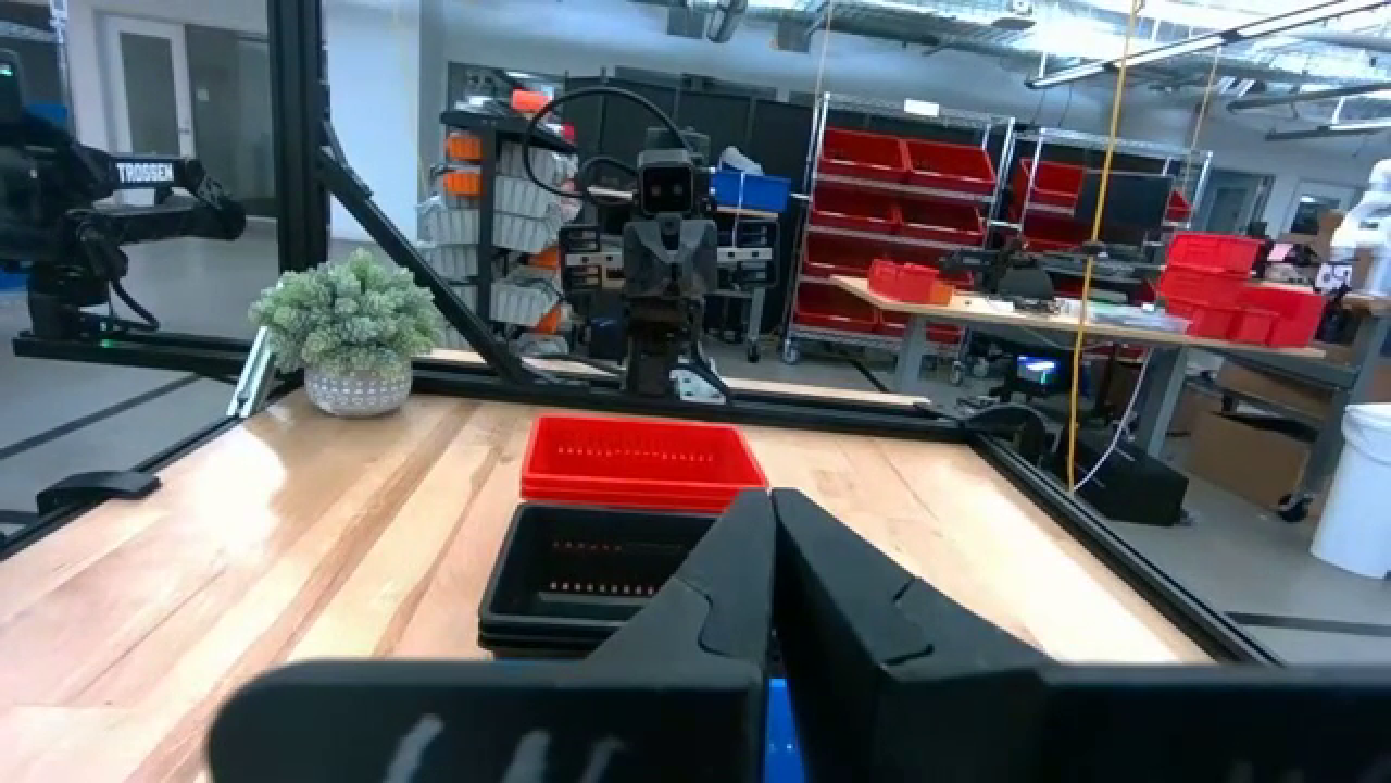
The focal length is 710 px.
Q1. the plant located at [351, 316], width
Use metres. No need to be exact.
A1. 0.10 m.

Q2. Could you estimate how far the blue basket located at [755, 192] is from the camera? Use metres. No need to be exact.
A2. 4.18 m.

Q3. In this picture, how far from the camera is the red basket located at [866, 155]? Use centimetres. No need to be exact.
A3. 436 cm.

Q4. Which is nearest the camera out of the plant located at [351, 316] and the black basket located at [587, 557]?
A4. The black basket.

